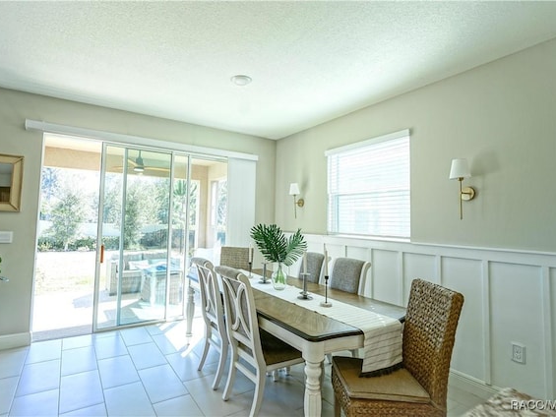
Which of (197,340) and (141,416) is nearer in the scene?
(141,416)

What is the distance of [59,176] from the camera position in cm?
555

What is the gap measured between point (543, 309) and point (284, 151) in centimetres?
364

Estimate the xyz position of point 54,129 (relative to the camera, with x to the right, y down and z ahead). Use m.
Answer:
(-2.46, -0.87, 3.33)

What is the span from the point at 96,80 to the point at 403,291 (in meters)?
3.66

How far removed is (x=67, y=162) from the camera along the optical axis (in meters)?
5.43

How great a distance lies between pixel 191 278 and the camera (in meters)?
3.28

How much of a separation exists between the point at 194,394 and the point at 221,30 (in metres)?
2.72

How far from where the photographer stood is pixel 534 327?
7.44 feet

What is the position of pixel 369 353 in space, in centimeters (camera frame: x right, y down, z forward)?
(53, 84, 180)

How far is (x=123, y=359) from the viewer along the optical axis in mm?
2902

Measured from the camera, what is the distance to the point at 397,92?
3.23 m

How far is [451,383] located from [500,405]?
2032 millimetres

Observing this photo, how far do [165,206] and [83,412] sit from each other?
8.06ft

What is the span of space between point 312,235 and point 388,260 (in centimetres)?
121

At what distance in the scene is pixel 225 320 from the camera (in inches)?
93.7

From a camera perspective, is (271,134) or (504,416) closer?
(504,416)

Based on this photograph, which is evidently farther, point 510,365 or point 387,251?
point 387,251

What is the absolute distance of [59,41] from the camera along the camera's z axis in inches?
91.7

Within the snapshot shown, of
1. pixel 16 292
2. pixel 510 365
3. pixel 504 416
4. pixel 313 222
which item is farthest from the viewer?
pixel 313 222

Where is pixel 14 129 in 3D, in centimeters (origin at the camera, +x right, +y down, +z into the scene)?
(-279, -84, 318)

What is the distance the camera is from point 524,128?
239 centimetres

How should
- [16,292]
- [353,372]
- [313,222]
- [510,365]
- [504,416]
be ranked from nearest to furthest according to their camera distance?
[504,416]
[353,372]
[510,365]
[16,292]
[313,222]
